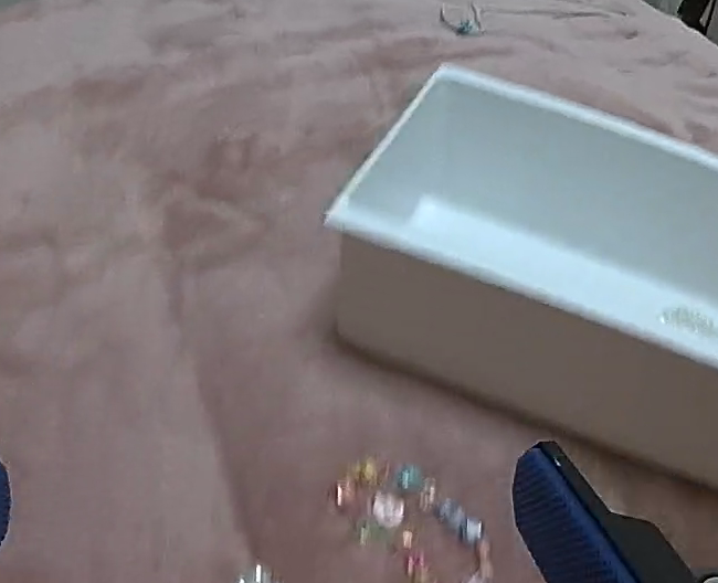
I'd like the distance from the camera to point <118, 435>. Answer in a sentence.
The range from the camera to point <118, 435> is 30 centimeters.

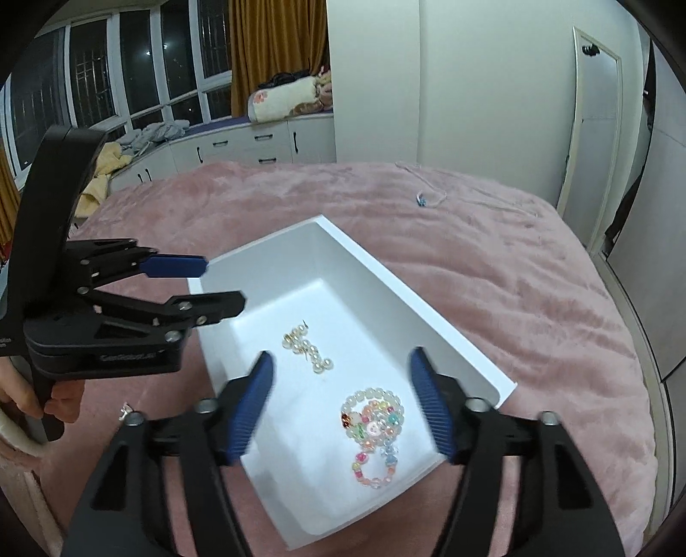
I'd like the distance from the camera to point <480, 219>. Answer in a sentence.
The range from the camera to point <480, 219> is 46 centimeters.

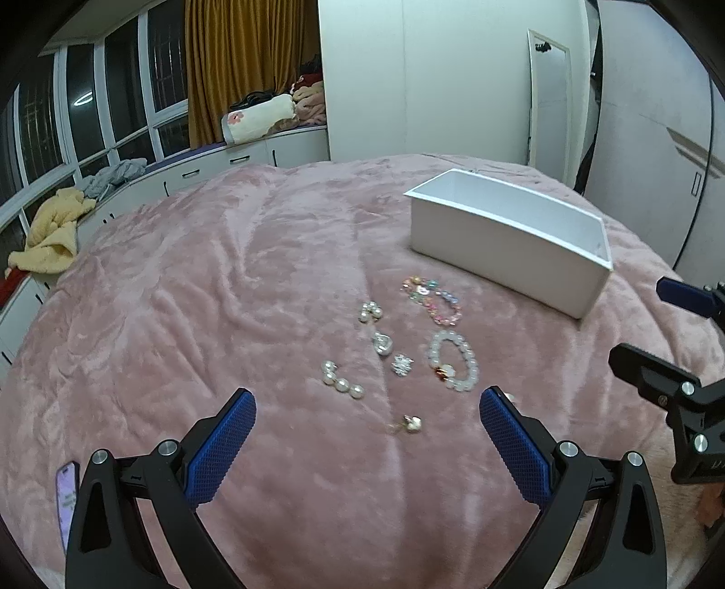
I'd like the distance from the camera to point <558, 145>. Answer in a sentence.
The range from the camera to point <558, 145> is 126 centimeters.

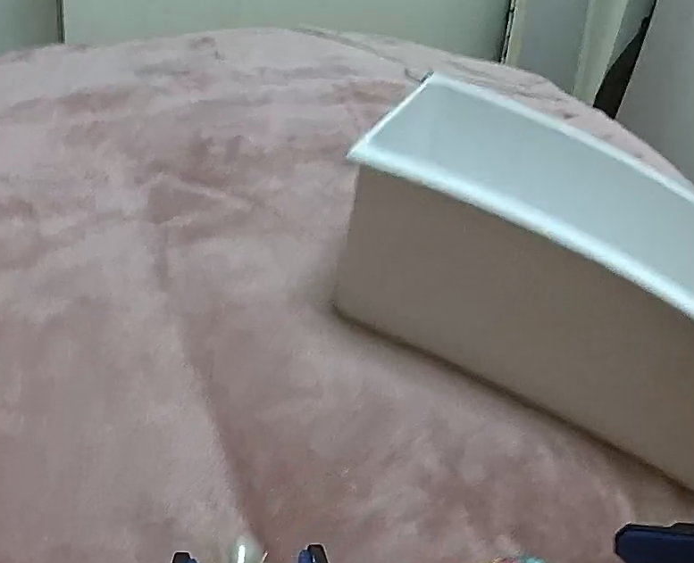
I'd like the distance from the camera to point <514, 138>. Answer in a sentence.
The range from the camera to point <514, 138> is 36 centimeters.

